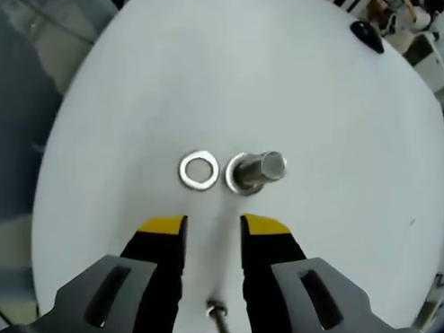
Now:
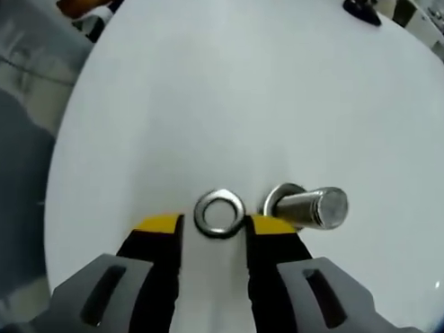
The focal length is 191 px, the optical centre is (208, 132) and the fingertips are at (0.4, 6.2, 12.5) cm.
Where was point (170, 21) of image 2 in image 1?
[190, 7]
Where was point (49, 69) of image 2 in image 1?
[67, 20]
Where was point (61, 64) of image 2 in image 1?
[83, 19]
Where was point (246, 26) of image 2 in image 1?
[255, 26]
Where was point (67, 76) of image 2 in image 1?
[87, 33]
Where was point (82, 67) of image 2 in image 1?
[102, 28]
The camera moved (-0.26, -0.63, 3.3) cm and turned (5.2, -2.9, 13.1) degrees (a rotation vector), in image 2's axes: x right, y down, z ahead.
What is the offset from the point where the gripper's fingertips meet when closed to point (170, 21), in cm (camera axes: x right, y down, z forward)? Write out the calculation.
Match in image 1: (190, 7)
Lens distortion: too large to triangulate
Estimated depth ~ 20.9 cm
Right of the camera ~ -4.8 cm
Down from the camera ~ -14.0 cm
From the fingertips = (right, down, depth) - fingertips = (-4.8, -14.0, 20.9) - (0.4, 6.2, 12.5) = (-5.2, -20.2, 8.4) cm
If I closed now, would that point be between the fingertips? no
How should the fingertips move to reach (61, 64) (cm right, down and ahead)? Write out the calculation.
Match in image 1: (83, 19)
Lens distortion: too large to triangulate
Estimated depth ~ 17.5 cm
Right of the camera ~ -18.4 cm
Down from the camera ~ -8.6 cm
From the fingertips = (right, down, depth) - fingertips = (-18.4, -8.6, 17.5) - (0.4, 6.2, 12.5) = (-18.8, -14.8, 5.0) cm
If I closed now, would that point be between the fingertips? no
